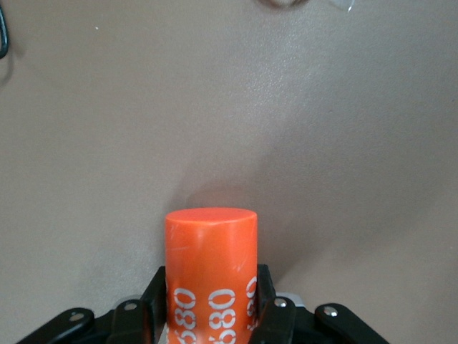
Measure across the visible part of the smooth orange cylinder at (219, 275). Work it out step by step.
Actual size ~ 4.1 cm
Endpoints: (166, 275), (256, 275)
Size in pixels = 256 - 166 = 90 px
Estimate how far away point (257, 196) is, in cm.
16.0
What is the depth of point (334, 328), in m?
0.097
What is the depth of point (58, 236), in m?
0.164
